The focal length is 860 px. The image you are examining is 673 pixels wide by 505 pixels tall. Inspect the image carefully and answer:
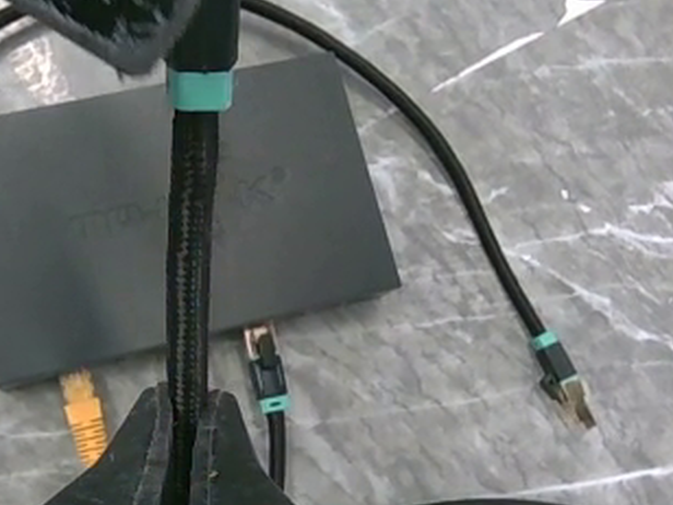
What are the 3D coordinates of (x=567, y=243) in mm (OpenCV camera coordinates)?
(100, -3, 394)

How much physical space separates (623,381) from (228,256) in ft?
0.605

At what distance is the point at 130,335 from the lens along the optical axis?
308mm

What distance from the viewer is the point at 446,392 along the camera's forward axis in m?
0.364

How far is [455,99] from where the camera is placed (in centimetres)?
39.4

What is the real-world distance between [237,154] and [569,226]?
155 mm

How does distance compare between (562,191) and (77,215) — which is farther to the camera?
(562,191)

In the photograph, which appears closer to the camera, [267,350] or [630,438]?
[267,350]

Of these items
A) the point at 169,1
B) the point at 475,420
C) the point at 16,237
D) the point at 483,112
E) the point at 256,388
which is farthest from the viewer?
the point at 483,112

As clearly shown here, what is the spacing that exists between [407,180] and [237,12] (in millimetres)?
274

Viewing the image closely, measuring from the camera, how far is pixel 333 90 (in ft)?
1.150

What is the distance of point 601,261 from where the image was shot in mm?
397

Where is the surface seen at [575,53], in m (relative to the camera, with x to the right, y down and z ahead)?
(0.107, -0.090, 0.416)

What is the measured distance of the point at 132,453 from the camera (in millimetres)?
107

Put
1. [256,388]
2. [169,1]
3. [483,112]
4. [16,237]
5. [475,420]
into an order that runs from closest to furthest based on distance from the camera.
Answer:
[169,1], [16,237], [256,388], [475,420], [483,112]

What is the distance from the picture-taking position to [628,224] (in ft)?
1.327

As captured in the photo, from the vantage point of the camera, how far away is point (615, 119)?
1.358ft

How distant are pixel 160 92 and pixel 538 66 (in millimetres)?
178

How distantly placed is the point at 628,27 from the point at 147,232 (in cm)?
25.1

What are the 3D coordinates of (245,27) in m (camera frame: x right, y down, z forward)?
(-0.040, -0.096, 0.374)

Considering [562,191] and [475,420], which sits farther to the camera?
[562,191]

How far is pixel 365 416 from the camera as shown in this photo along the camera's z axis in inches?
13.88
